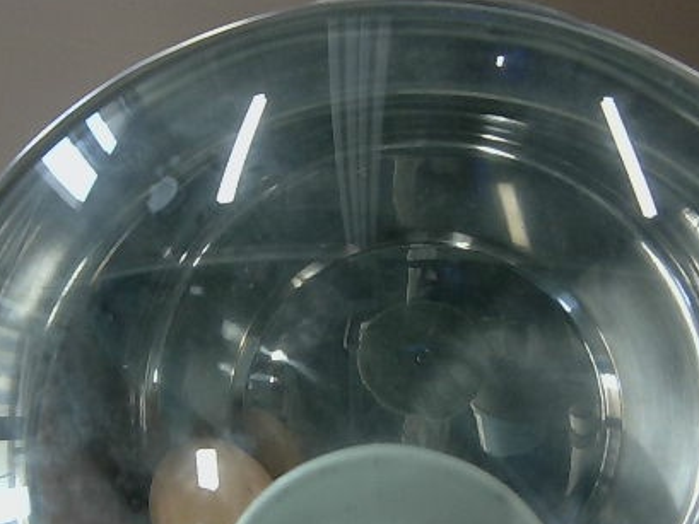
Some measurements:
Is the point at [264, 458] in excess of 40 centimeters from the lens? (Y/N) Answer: N.
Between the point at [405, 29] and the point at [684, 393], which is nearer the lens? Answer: The point at [405, 29].
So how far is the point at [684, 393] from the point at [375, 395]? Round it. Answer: 10 centimeters.
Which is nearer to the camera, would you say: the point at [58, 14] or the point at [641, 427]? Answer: The point at [641, 427].
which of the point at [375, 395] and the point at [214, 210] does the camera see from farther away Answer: The point at [375, 395].
